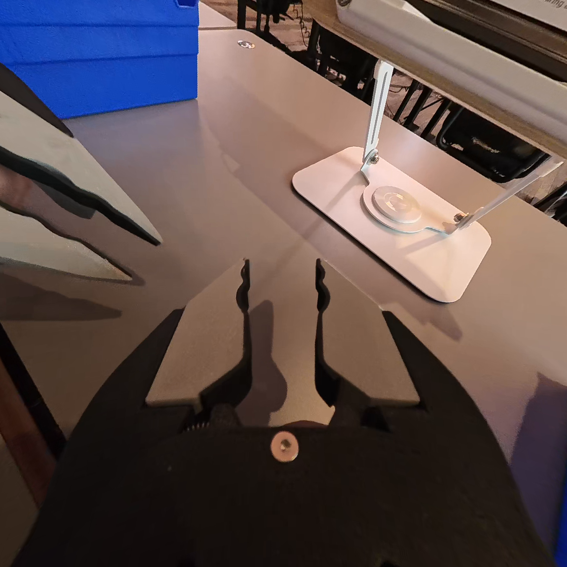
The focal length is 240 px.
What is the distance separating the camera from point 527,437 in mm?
181

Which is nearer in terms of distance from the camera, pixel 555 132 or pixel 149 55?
pixel 555 132

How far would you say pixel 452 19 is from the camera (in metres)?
0.138

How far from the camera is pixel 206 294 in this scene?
4.00 inches

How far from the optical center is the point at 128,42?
249mm

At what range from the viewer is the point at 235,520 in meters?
0.040

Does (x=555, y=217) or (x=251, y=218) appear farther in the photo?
(x=555, y=217)

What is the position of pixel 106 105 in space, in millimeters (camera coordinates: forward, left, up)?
(280, 208, 209)

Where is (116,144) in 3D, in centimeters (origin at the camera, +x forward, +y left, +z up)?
(26.3, 18.4, 15.4)

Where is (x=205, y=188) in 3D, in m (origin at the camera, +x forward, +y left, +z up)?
(0.254, 0.083, 0.101)

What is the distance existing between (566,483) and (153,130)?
497 mm

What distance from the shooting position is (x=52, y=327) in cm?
15.9

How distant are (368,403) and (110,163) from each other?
1.030ft

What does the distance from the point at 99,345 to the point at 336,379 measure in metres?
0.165

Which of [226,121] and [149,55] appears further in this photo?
[226,121]

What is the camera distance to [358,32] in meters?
0.168

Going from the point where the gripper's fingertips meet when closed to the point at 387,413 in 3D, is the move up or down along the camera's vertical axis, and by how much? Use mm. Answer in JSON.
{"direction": "down", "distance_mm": 47}

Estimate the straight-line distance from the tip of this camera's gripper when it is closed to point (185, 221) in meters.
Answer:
0.127

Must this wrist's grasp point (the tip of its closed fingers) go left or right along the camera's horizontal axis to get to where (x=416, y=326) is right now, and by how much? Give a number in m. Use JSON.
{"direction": "right", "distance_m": 0.121}

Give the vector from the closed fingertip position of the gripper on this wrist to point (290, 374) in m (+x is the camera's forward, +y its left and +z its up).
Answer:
(0.020, -0.006, -0.081)

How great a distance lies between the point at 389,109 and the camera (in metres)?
2.407

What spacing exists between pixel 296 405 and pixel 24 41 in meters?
0.375

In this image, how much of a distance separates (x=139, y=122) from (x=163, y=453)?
0.369m

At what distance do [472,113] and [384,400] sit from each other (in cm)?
183.0

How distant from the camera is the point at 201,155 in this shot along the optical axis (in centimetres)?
28.1

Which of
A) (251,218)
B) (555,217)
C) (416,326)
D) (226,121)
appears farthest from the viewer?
(555,217)

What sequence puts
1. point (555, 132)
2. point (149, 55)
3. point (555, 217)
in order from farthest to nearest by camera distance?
point (555, 217) → point (149, 55) → point (555, 132)
